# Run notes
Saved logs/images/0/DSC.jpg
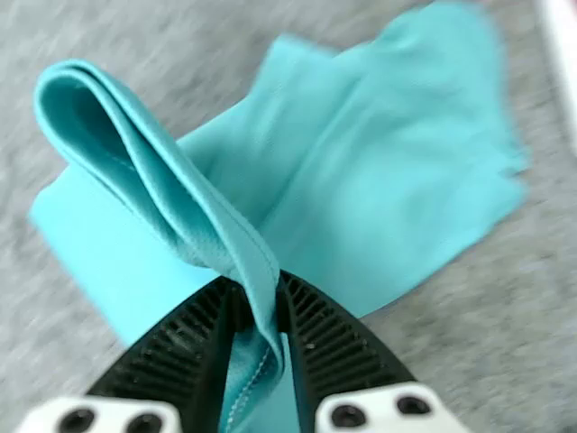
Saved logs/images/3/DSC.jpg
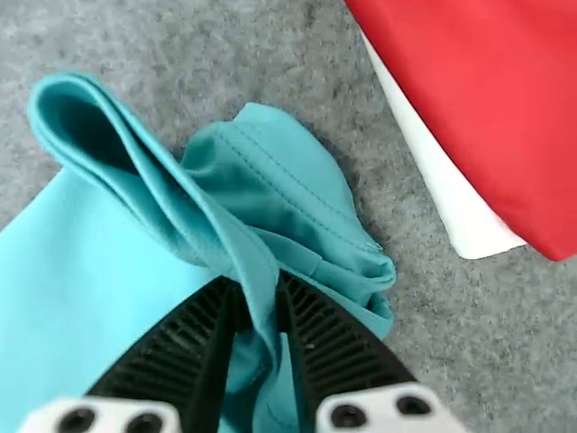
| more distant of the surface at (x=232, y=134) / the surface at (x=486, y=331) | surface at (x=486, y=331) |
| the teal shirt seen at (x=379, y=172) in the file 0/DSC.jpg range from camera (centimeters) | 19.8 |
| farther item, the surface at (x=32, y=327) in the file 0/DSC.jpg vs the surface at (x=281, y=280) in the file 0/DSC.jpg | surface at (x=32, y=327) in the file 0/DSC.jpg |
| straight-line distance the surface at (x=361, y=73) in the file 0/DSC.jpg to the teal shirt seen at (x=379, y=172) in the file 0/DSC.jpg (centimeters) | 4.9 |
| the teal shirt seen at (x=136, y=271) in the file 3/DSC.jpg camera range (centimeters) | 16.7 |
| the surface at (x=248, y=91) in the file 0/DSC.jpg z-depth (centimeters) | 20.7 |
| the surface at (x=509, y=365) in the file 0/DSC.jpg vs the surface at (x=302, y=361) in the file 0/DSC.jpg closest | surface at (x=302, y=361) in the file 0/DSC.jpg |
